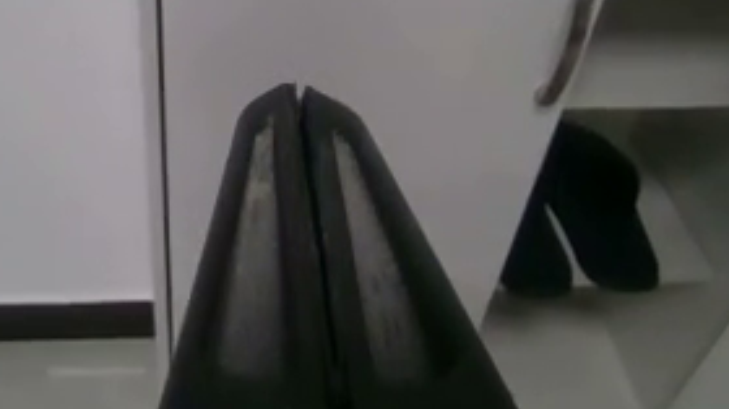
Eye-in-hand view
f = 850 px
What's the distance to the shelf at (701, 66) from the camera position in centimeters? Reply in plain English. 68.6 cm.
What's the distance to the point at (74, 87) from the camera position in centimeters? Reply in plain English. 80.8 cm.
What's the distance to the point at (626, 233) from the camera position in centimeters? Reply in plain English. 84.6 cm.
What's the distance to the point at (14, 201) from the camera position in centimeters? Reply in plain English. 90.9 cm.
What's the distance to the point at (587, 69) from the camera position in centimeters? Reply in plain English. 65.7 cm.
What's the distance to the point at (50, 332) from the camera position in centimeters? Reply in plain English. 107.4 cm.
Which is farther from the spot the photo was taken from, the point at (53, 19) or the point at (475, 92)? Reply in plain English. The point at (53, 19) is the farther one.
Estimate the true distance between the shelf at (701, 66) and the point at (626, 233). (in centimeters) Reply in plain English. I get 20.7 cm.
